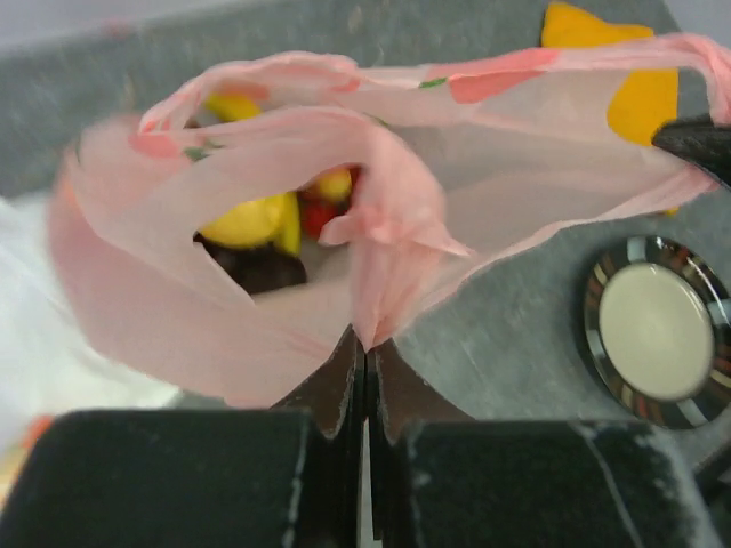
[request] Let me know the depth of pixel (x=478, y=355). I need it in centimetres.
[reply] Looks like 47.3 centimetres.
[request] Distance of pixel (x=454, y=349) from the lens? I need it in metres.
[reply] 0.467 metres.
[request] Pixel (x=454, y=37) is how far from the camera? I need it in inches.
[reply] I'd say 22.1 inches.
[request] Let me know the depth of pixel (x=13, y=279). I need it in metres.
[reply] Around 0.350 metres.
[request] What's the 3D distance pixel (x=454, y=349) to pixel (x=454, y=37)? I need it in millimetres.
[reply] Roughly 391 millimetres.
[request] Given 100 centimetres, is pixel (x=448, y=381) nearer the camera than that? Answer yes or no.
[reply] yes
